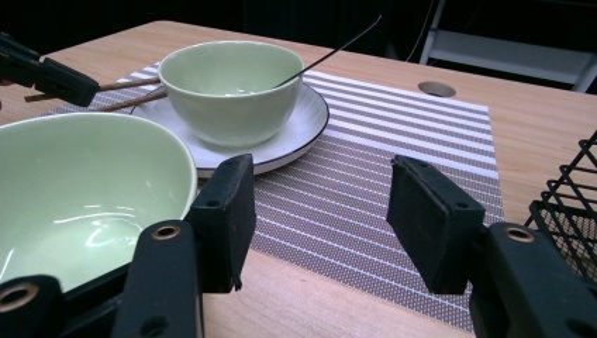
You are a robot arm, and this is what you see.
the bowl @ 223,76, width
I need it in centimetres. Return JSON. -> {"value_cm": 9.8}
